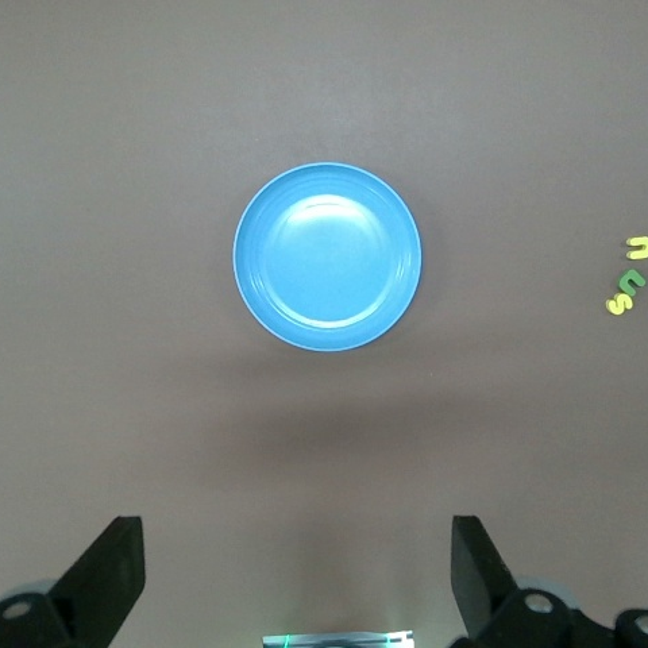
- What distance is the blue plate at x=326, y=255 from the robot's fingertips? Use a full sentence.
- The blue plate at x=326, y=255 lies roughly 42.8 centimeters from the fingertips.
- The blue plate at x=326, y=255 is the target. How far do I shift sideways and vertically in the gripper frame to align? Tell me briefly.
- Move 0.3 centimeters to the right and 10.6 centimeters up.
